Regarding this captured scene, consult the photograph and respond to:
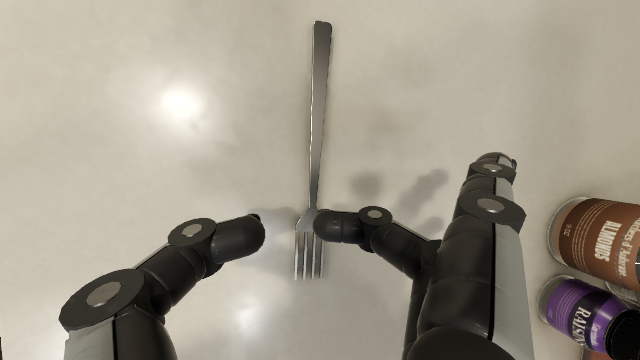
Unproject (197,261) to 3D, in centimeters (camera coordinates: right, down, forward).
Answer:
(-4.9, 3.2, 9.5)

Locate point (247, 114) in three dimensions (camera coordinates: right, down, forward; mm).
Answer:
(-51, -46, 169)

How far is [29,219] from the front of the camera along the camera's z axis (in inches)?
5.93

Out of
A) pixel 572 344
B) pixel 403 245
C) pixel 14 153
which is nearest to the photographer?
pixel 403 245

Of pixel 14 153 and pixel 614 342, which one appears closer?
pixel 14 153

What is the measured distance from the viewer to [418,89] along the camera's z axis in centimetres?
19.3

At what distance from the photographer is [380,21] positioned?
180mm

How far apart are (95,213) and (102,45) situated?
0.350 feet

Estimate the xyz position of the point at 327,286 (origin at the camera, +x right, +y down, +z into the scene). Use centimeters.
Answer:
(0.6, 8.9, 19.8)

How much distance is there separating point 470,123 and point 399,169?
7.6cm

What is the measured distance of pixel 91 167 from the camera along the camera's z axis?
0.15 metres

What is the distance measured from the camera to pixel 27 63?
0.14m

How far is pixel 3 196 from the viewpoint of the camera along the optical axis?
14.7 cm

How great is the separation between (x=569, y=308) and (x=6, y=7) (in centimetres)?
47.2

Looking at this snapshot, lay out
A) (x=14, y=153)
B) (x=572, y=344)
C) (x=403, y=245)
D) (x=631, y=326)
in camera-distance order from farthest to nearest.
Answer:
(x=572, y=344) > (x=631, y=326) > (x=14, y=153) > (x=403, y=245)

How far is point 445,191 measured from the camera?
210 mm

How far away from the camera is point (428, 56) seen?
0.19 metres

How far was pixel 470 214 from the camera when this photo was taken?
0.07 meters

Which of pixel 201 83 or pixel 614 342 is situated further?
pixel 614 342

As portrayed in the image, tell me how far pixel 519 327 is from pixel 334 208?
0.15 metres

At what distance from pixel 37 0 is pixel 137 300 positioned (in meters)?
0.19

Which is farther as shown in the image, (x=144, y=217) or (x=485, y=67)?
(x=485, y=67)

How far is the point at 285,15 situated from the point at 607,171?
348 millimetres
